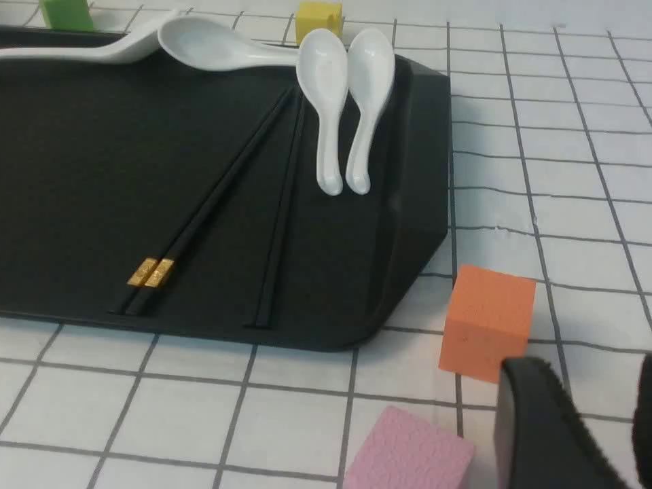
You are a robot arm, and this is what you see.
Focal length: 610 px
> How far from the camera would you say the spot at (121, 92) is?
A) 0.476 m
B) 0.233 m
A) 0.476 m
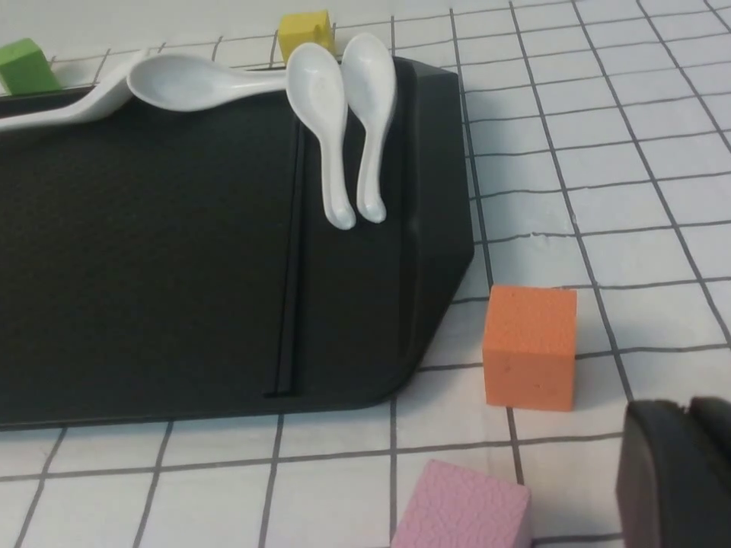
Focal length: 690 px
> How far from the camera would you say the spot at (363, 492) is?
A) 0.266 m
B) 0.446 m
A) 0.266 m
